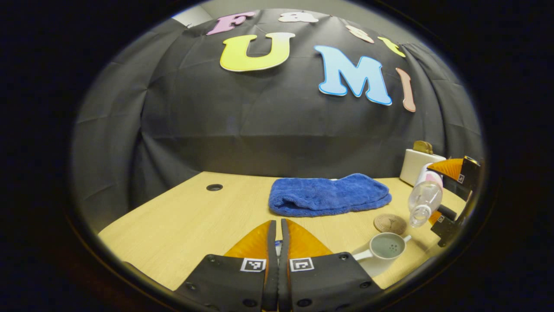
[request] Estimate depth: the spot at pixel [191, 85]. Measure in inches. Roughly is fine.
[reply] 18 inches
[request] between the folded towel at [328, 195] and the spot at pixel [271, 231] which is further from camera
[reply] the folded towel at [328, 195]
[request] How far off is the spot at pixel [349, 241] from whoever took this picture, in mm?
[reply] 198 millimeters
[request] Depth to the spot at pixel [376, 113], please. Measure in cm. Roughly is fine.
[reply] 48 centimeters
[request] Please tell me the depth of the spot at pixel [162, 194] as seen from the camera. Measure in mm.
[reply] 314 millimeters
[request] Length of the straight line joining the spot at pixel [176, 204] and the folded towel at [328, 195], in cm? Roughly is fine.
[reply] 42 centimeters
